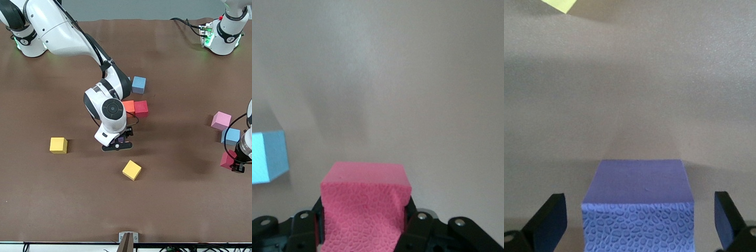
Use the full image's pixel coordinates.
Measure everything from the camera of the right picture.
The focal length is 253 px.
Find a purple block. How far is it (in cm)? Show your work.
Position in the image: (637, 209)
Opposite edges: (581, 210), (693, 209)
Size in the image = √((693 - 581)² + (210 - 209)²) = 112 px
Physical size ≈ 5.7 cm
Depth = focal length × physical size / size in the image = 253 × 5.7 / 112 = 12.9 cm
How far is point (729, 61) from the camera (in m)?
0.18
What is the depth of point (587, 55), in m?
0.17
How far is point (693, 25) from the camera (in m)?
0.17
